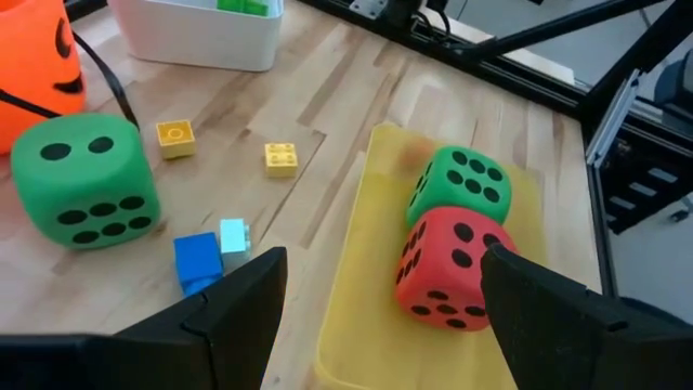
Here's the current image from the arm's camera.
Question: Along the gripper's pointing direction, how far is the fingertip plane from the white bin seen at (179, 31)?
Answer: ~35 cm

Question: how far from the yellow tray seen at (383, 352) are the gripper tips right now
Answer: ~22 cm

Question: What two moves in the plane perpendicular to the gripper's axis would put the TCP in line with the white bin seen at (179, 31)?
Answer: 21 cm left / 10 cm up

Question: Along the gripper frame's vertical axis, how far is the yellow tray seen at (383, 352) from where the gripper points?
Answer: 17 cm down

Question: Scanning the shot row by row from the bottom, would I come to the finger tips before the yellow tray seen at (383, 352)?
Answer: no

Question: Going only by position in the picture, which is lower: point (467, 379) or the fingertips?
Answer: point (467, 379)

